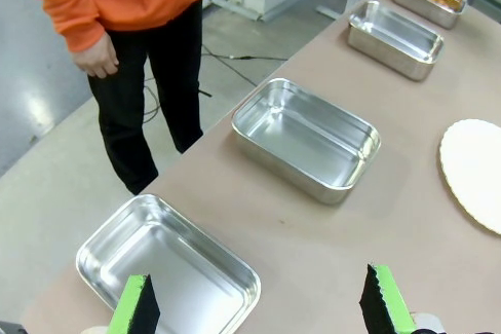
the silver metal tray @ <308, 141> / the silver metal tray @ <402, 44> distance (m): 0.36
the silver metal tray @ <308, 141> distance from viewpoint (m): 0.54
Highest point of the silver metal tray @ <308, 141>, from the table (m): 0.05
